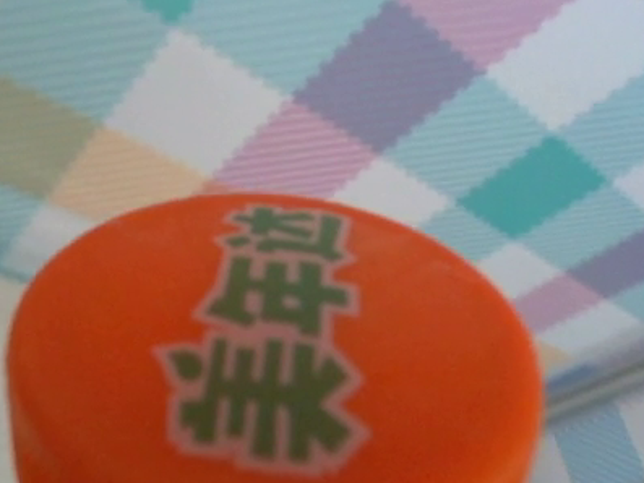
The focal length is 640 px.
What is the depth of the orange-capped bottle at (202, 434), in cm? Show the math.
True size ≈ 4.3 cm
Opposite edges: (13, 434), (536, 434)
Apparent size = 536 − 13 = 523 px
Distance from the camera = focal length × true size / apparent size = 640 × 4.3 / 523 = 5.3 cm
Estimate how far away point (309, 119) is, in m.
0.424
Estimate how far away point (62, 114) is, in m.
0.404
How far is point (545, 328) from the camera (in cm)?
68.7
